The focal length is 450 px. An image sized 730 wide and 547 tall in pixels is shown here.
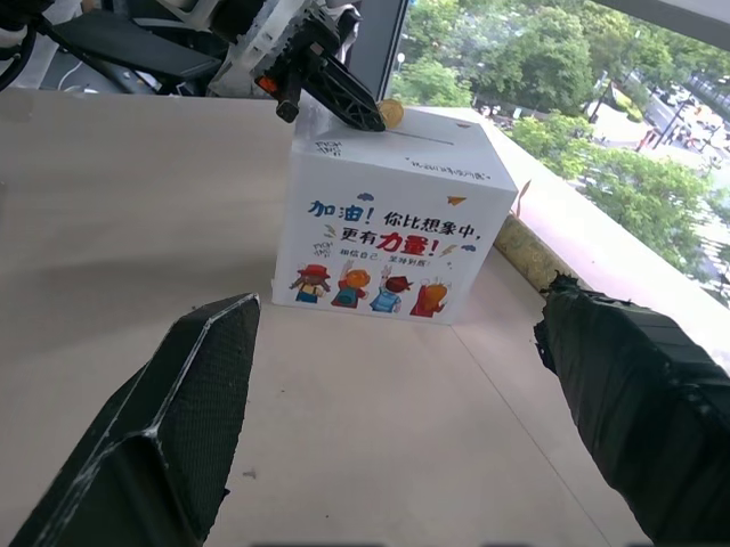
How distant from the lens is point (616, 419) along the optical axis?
0.245ft

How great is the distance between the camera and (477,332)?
422 mm

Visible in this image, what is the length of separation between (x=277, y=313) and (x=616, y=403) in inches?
12.88

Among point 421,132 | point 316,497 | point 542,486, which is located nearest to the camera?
point 316,497

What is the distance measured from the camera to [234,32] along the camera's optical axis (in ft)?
0.968

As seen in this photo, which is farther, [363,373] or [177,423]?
[363,373]

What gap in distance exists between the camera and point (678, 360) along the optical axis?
67 millimetres

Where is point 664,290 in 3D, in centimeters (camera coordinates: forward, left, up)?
(51.6, -35.8, -2.7)

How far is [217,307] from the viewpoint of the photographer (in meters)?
0.089

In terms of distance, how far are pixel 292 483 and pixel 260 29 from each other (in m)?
0.290

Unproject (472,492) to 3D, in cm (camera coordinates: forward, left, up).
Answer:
(30.0, -7.8, -15.3)

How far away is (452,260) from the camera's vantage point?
372 millimetres

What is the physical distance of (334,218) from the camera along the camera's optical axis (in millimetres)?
344

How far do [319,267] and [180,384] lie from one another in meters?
0.305

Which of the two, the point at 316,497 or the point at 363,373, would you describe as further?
the point at 363,373

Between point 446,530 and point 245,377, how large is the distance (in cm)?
24.4

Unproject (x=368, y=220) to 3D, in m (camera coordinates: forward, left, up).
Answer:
(0.346, -0.008, 0.036)

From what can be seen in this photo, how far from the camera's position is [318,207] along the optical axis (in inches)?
13.36

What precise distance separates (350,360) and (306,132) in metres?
0.182

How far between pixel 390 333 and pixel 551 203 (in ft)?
1.191

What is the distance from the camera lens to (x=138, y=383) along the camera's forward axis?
0.066 metres

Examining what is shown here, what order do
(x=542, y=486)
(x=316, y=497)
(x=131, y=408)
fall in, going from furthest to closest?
1. (x=542, y=486)
2. (x=316, y=497)
3. (x=131, y=408)

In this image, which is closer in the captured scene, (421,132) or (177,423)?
(177,423)
